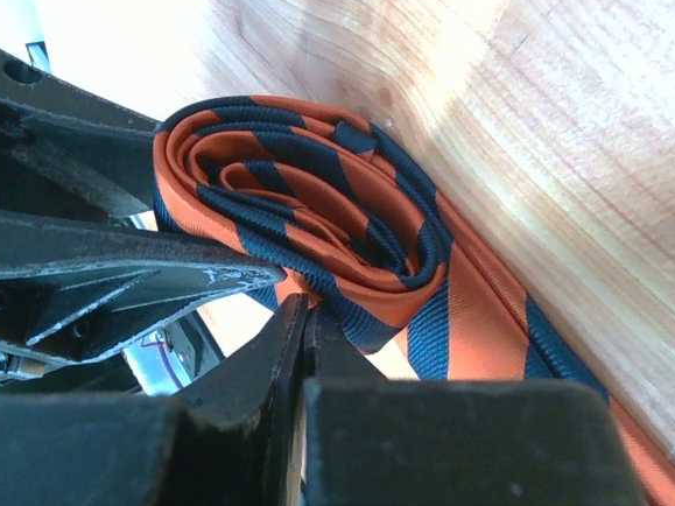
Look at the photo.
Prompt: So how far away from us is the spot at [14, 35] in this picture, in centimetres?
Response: Somewhere near 52.5 cm.

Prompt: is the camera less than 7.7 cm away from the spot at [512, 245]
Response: No

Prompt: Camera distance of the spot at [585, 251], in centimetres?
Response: Roughly 10.8 cm.

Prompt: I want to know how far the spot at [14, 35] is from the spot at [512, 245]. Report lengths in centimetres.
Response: Straight line: 60.9 cm.

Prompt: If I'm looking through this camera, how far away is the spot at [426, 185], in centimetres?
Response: Close to 13.4 cm.

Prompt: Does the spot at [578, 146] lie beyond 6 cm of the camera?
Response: Yes

